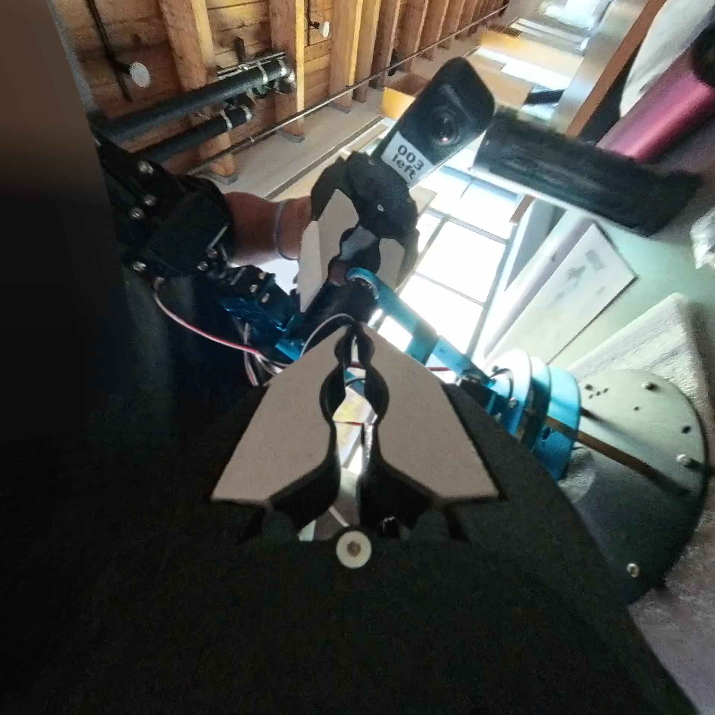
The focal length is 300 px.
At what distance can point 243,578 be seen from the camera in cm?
4.8

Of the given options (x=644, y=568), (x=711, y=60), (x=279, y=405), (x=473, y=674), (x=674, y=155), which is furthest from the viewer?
(x=674, y=155)

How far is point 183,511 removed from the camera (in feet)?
0.20

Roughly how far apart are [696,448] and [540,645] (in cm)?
16.4

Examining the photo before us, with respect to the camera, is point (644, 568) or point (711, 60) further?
point (711, 60)

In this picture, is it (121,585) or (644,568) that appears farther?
(644,568)

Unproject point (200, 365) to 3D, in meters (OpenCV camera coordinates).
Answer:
(-0.129, 0.007, 0.246)

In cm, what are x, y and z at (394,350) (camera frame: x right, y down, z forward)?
(1.4, -0.3, 11.2)

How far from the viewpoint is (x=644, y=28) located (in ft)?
2.01

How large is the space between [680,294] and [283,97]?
4.30 m

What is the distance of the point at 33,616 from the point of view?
12.8 centimetres

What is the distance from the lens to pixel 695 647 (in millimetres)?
113

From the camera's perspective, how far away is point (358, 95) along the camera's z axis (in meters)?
4.45

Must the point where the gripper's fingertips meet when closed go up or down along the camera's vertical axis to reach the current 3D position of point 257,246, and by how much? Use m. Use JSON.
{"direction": "up", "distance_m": 0.104}

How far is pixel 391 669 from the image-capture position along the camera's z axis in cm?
3.9

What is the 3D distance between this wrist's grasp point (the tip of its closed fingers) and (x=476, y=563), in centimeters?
11.6

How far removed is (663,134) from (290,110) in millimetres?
4098

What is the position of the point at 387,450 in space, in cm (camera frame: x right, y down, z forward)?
(0.7, 2.3, 7.4)

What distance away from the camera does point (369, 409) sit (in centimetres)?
215.3

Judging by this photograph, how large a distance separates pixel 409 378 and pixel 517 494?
0.04 metres

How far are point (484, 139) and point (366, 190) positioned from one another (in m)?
0.15

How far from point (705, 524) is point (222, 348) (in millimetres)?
322

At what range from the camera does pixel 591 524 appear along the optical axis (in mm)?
169

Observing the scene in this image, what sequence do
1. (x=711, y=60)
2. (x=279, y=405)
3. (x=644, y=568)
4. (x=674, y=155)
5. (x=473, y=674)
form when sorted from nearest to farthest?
(x=473, y=674) < (x=279, y=405) < (x=644, y=568) < (x=711, y=60) < (x=674, y=155)

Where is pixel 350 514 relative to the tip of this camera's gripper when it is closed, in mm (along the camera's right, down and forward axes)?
(-6, 173, 149)

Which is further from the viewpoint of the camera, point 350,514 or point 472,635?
point 350,514

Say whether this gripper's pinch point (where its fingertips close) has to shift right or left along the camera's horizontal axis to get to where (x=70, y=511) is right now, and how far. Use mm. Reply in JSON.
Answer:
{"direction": "left", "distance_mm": 145}
